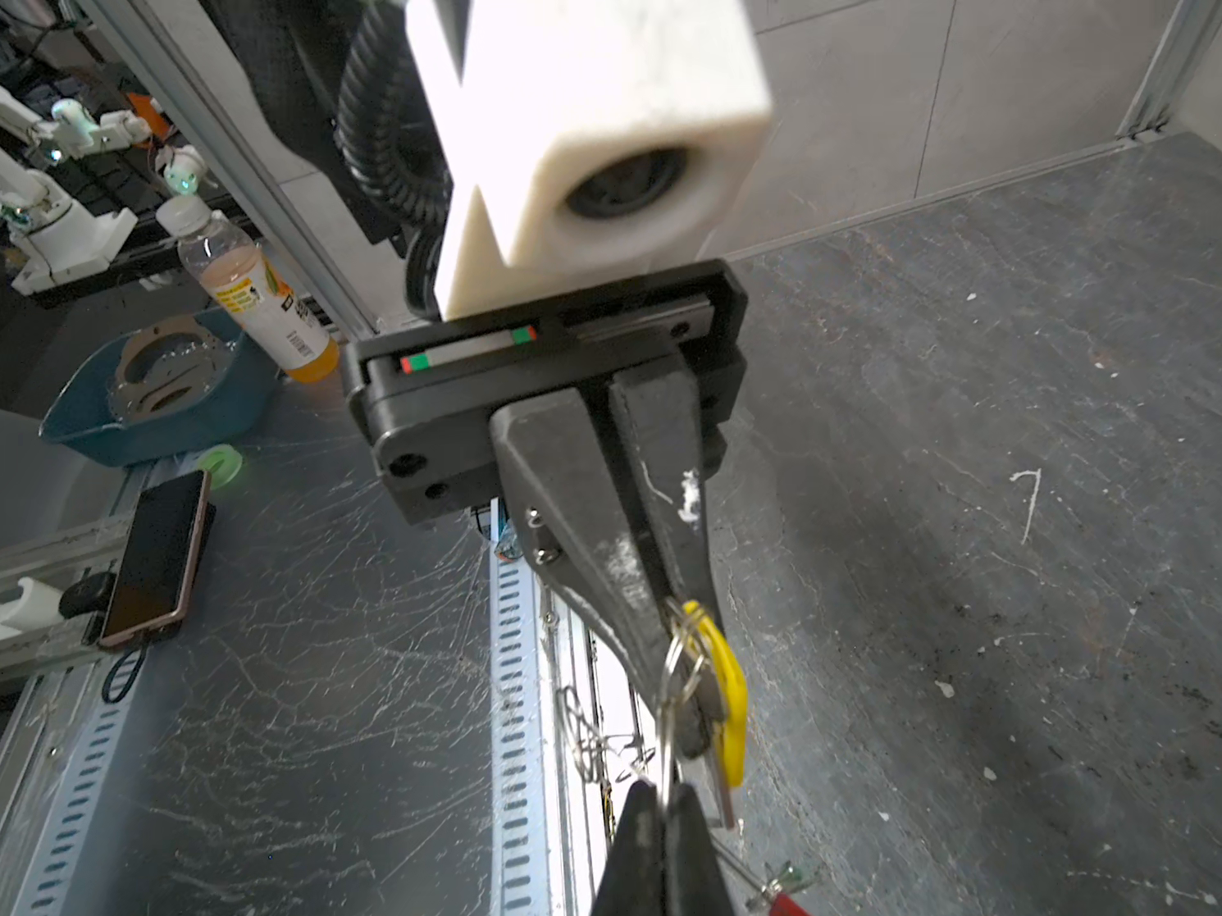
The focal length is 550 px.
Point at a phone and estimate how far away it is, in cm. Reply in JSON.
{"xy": [151, 599], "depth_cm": 51.1}
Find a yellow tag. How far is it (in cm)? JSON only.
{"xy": [730, 678], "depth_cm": 12.1}
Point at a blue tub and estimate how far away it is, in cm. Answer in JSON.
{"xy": [79, 425], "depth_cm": 64.6}
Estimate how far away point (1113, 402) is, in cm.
47.2
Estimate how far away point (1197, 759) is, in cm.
33.8
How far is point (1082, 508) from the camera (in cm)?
43.0
